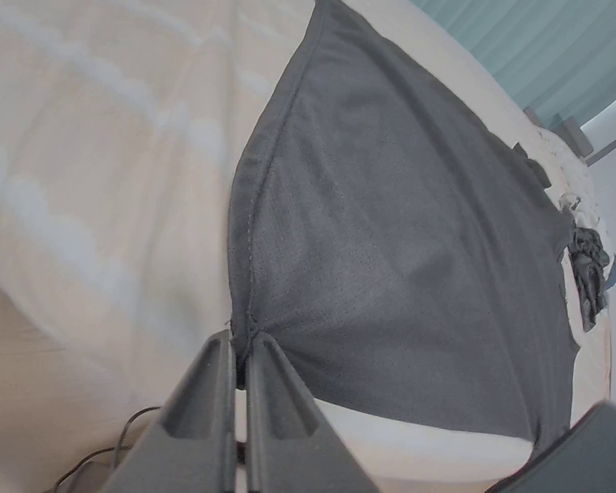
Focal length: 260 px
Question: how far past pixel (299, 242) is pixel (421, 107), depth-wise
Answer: Around 120 millimeters, I think.

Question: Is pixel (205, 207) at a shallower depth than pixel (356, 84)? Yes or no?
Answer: yes

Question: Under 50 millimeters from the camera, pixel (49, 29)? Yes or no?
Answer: no

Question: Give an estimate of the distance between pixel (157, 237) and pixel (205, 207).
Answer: About 25 millimeters.

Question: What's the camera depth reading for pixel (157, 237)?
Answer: About 92 millimeters.

